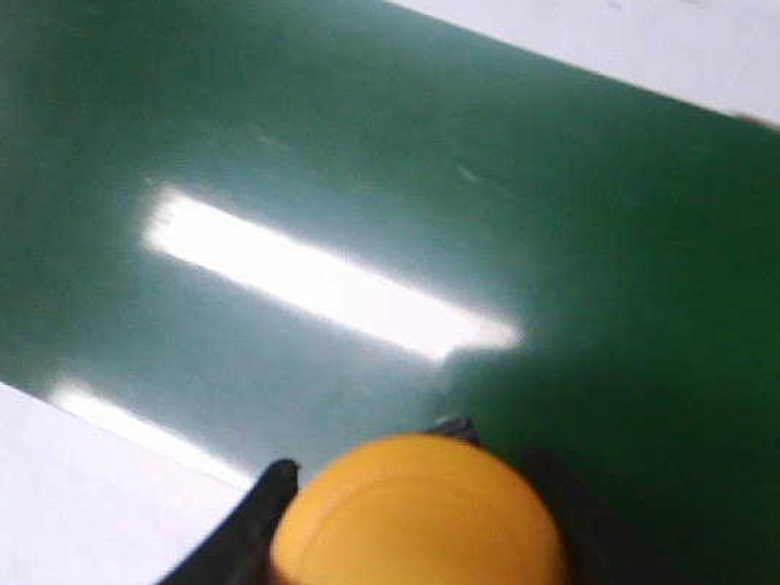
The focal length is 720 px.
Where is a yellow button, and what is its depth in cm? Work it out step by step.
Position in the image: (417, 560)
Edges: (271, 560), (564, 560)
Size in the image = 564 − 271 = 293 px
Real size ≈ 3.5 cm
Distance from the camera = focal length × real size / size in the image = 720 × 3.5 / 293 = 8.6 cm
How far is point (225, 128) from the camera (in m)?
0.217
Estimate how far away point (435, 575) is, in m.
0.080
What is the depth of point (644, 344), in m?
0.194
